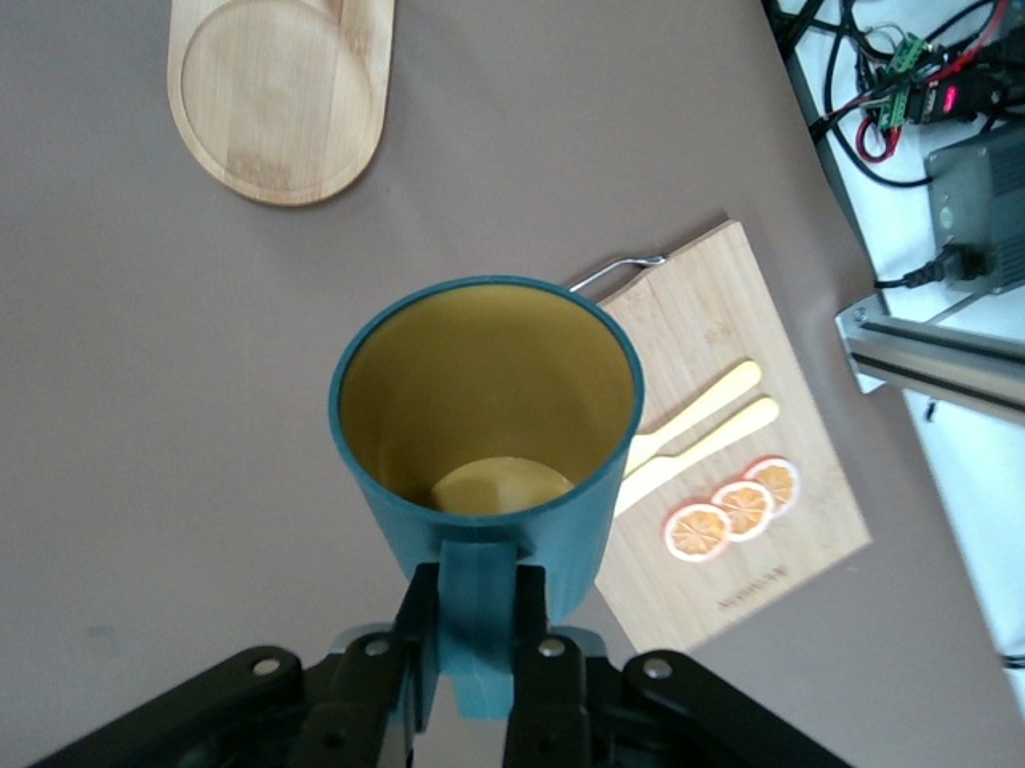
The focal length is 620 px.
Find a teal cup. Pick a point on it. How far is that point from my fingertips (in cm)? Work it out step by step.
Where the fingertips would meet: at (478, 625), depth ≈ 16.4 cm
Teal cup: at (486, 404), depth ≈ 21.1 cm
Ahead = object depth - fingertip depth = 21.1 - 16.4 = 4.7 cm
Right of the fingertips ≈ 0.0 cm
Down from the fingertips ≈ -5.8 cm
Straight-line distance = √(ahead² + right² + down²) = √(4.7² + 0.0² + (-5.8)²) = 7.5 cm
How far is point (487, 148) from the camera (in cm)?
44.7
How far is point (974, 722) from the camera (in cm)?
67.9
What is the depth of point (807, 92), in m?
0.480
